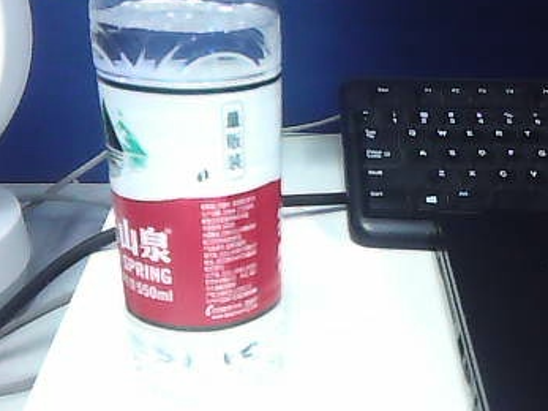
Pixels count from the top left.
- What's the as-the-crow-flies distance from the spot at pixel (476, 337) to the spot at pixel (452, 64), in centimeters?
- About 37.1 centimeters.
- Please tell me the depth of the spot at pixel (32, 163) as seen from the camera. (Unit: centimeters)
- About 64.5 centimeters.
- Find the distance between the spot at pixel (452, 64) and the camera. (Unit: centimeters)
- About 59.8 centimeters.
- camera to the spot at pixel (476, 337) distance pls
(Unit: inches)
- About 10.9 inches.
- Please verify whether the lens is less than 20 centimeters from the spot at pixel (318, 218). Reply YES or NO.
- NO.
